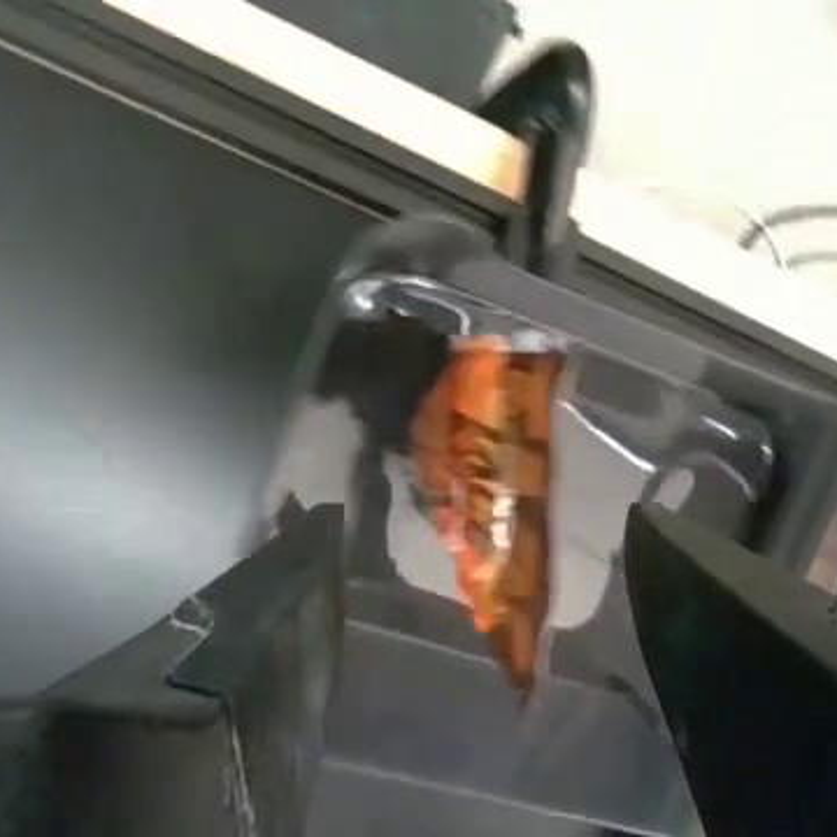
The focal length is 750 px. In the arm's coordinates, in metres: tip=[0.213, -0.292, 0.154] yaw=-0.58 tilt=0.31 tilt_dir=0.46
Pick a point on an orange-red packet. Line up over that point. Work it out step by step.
Orange-red packet: at (496, 491)
Going straight down, the gripper lands at: (382, 418)
Gap right in the image ≈ 0.021 m
Gap up in the image ≈ -0.010 m
Image right, in the arm's axes = (cos(yaw), sin(yaw)) = (cos(-0.58), sin(-0.58)) = (0.836, -0.548)
Image up, in the arm's axes = (-sin(yaw), cos(yaw)) = (0.548, 0.836)
Move = gap right · image right + gap up · image up = 0.021 · (0.836, -0.548) + (-0.010) · (0.548, 0.836) = (0.012, -0.020) m
Goal = tip + move = (0.213, -0.292) + (0.012, -0.020) = (0.225, -0.312) m
Length of the move = √(0.012² + (-0.020)²) = 0.023 m
Already lined up (within 0.02 m)? 0.023 ≥ 0.02, so no
